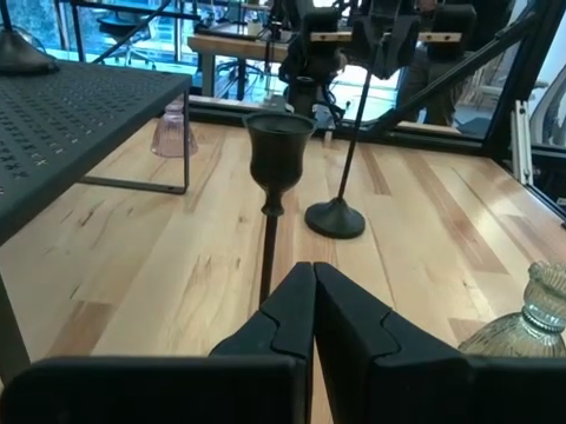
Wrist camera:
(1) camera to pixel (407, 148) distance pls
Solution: around 72.1 centimeters
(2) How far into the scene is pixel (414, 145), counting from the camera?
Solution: around 72.6 centimeters
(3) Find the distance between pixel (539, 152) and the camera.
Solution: around 72.2 centimeters
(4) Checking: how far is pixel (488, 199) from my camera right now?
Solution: around 55.9 centimeters
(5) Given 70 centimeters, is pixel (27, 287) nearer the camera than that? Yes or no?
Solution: yes
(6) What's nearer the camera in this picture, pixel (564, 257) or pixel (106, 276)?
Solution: pixel (106, 276)
